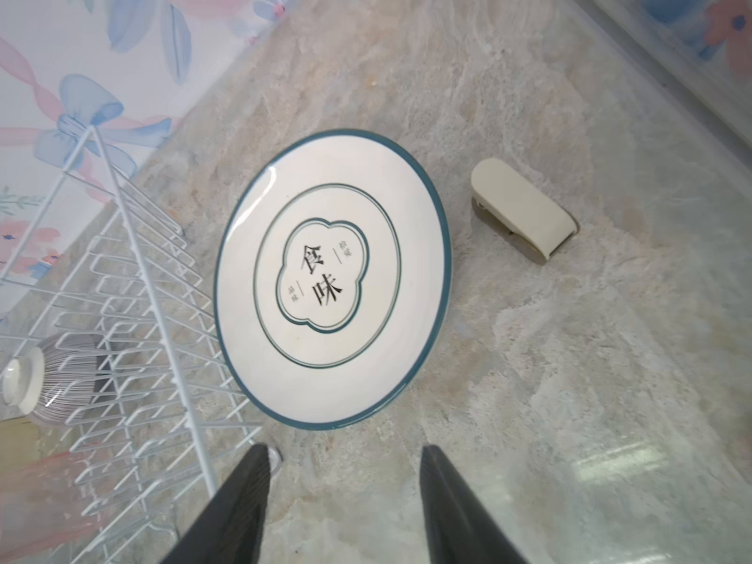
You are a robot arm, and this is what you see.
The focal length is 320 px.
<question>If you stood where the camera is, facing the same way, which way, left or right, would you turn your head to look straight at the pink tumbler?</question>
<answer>Left</answer>
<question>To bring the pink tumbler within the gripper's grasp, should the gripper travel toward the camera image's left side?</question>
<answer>Yes</answer>
